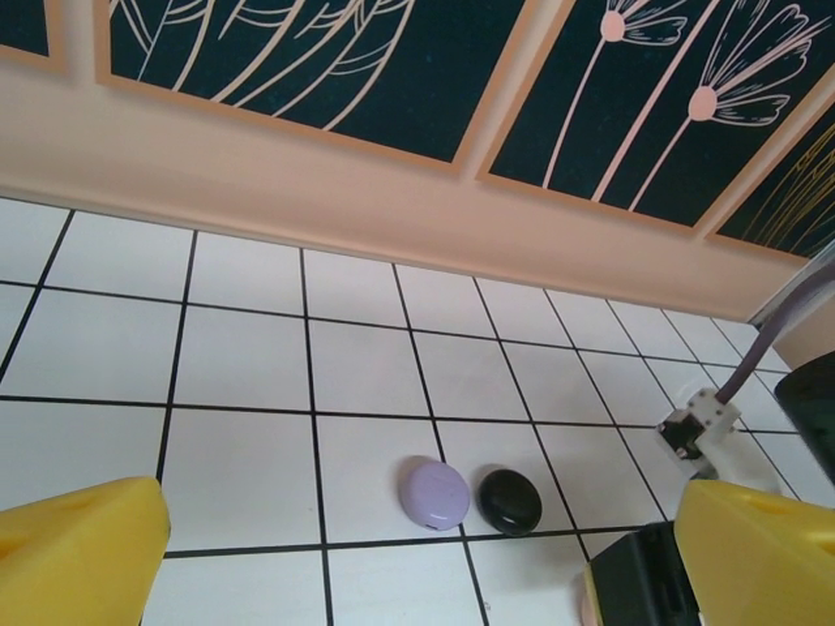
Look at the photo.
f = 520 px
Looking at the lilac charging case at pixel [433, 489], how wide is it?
1.8 inches

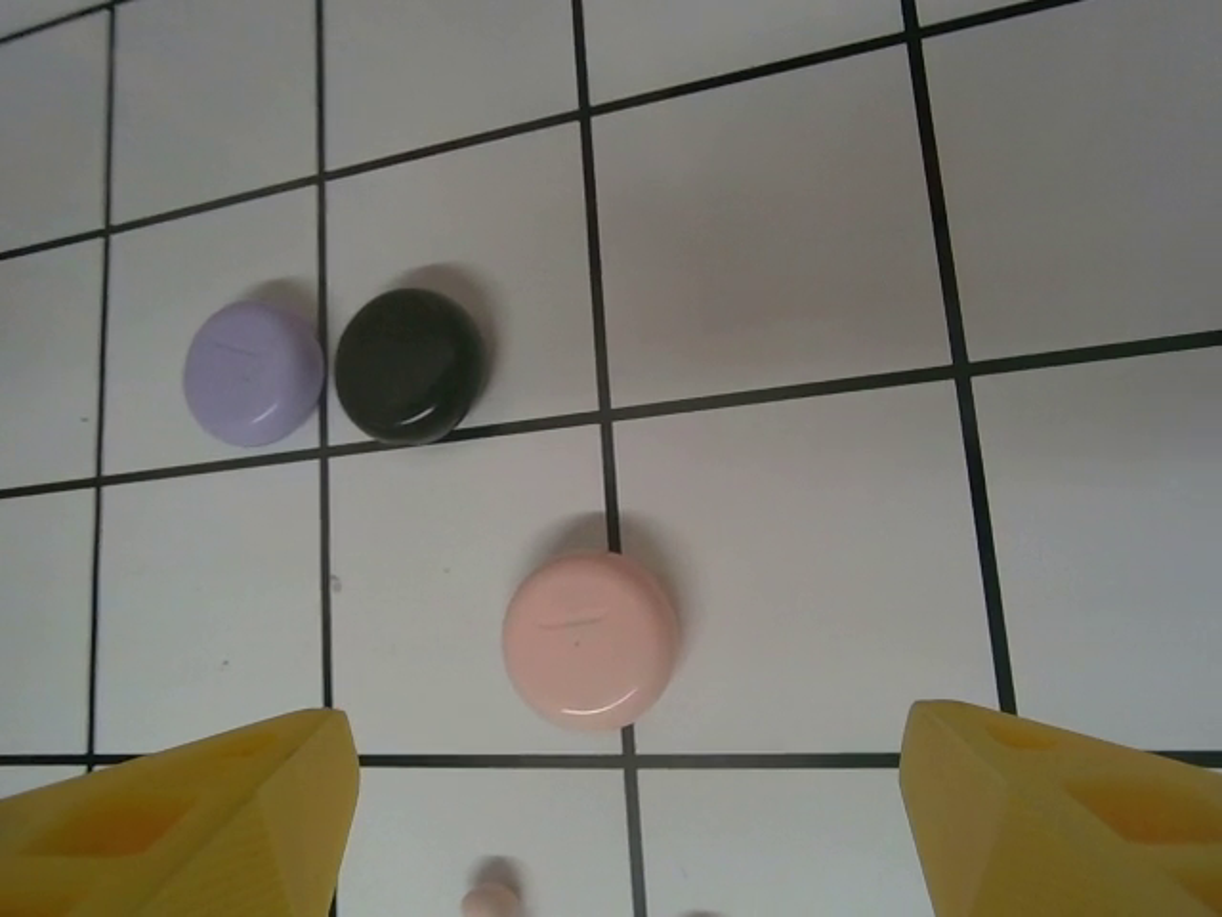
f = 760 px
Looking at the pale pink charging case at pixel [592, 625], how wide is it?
1.9 inches

